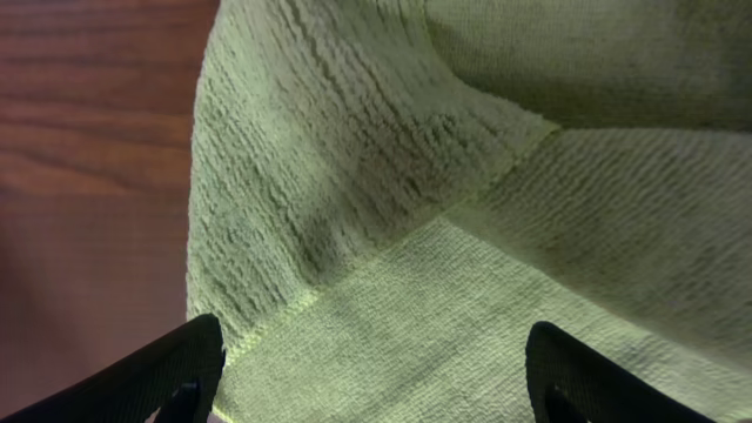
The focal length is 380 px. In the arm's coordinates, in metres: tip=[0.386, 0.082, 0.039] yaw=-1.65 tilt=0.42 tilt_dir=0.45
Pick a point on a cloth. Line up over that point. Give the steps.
Cloth: at (581, 192)
Where the gripper would land: (398, 300)
Error right in the image ≈ 0.051 m
Error up in the image ≈ 0.039 m
Image right, in the arm's axes = (cos(yaw), sin(yaw)) = (cos(-1.65), sin(-1.65)) = (-0.079, -0.997)
Image up, in the arm's axes = (-sin(yaw), cos(yaw)) = (0.997, -0.079)
Move = error right · image right + error up · image up = 0.051 · (-0.079, -0.997) + 0.039 · (0.997, -0.079) = (0.035, -0.054) m
Goal = tip + move = (0.386, 0.082) + (0.035, -0.054) = (0.421, 0.028) m
Length of the move = √(0.035² + (-0.054)²) = 0.064 m
Lined up to begin with (within 0.02 m)? 0.064 ≥ 0.02, so no
